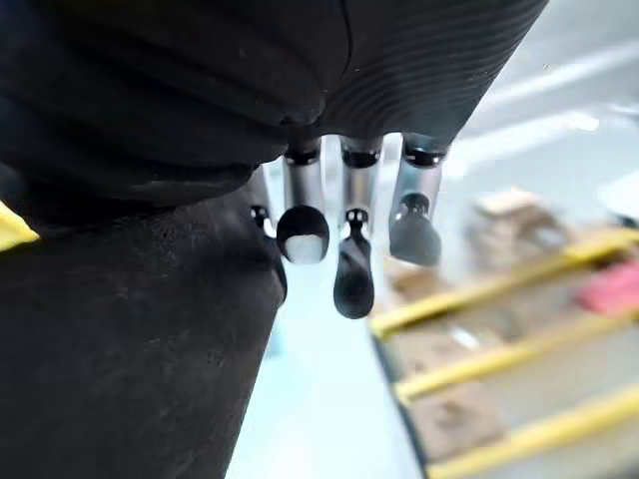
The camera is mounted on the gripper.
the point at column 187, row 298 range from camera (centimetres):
7.1
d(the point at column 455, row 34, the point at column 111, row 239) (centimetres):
8.3
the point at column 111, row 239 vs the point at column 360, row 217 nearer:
point at column 111, row 239
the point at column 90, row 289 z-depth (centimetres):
6.4
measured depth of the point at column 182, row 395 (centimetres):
7.1
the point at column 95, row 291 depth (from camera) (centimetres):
6.4
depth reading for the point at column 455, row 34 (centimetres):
6.2
